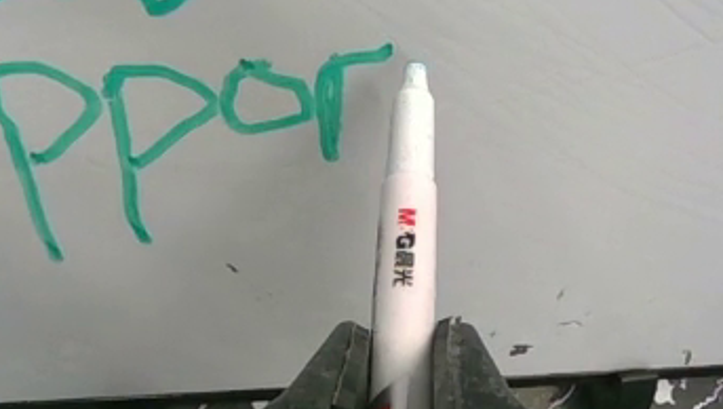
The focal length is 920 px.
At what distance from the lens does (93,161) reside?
8.07 inches

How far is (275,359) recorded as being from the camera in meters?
0.26

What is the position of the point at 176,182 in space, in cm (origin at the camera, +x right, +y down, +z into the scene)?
(-4.1, -0.5, 21.1)

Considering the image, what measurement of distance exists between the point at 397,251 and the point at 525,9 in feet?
0.21

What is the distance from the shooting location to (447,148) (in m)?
0.21

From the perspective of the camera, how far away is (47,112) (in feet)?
0.64

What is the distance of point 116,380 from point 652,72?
0.17m

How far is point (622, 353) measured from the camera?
0.27 metres

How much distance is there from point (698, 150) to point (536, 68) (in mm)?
49

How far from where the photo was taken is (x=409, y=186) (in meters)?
0.15

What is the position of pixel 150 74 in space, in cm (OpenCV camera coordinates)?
(-4.2, -2.6, 18.9)

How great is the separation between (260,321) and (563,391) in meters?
0.12

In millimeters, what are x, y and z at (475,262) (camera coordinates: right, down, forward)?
(30, 15, 236)

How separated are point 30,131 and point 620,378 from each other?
18.9cm

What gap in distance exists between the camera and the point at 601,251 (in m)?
0.23

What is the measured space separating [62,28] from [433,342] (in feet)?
0.32

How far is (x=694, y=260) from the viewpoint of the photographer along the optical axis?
23.9 cm

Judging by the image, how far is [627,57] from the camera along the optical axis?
0.625 feet
